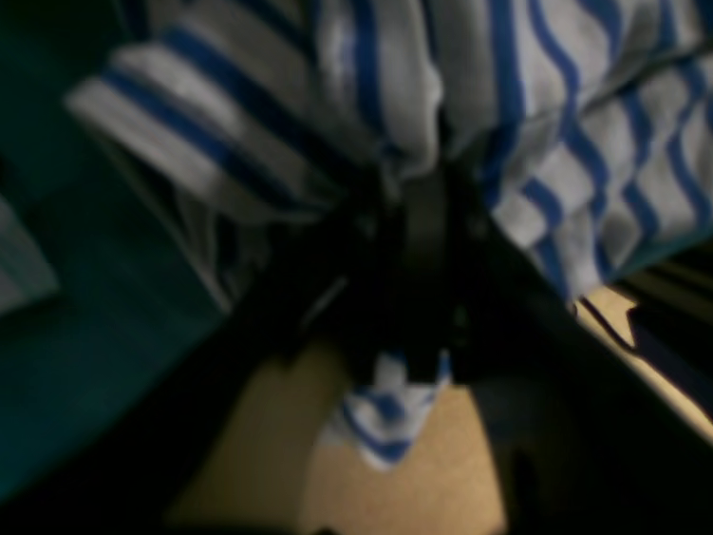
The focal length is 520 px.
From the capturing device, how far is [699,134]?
0.483 feet

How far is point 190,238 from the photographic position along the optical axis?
0.147 meters

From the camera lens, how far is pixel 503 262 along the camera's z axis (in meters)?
0.080

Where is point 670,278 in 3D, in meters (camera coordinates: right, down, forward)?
(0.200, 0.008, 0.308)

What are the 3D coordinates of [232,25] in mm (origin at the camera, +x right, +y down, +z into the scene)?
(-27, -53, 114)

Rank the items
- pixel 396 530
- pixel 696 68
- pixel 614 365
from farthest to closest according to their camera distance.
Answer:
pixel 396 530 > pixel 696 68 > pixel 614 365

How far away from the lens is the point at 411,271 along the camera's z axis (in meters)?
0.095

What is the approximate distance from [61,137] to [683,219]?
184 millimetres

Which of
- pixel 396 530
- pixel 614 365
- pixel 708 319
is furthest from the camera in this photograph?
pixel 396 530

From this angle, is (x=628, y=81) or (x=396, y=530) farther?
(x=396, y=530)

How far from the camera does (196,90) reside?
11.4 centimetres

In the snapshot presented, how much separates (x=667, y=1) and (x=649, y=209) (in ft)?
0.197

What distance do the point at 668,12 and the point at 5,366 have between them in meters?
0.211

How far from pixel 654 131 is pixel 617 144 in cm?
1.3

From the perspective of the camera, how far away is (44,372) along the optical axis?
0.163 m

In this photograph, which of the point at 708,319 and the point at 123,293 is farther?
the point at 708,319

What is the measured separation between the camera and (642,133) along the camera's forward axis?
0.144 metres

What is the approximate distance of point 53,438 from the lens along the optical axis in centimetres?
16.8

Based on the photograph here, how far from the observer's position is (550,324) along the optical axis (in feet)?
0.225

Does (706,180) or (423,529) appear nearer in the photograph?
(706,180)

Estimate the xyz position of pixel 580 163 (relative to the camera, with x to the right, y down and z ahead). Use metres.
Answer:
(0.066, -0.030, 0.144)

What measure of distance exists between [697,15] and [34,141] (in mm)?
182

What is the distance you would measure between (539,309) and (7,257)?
14.4cm
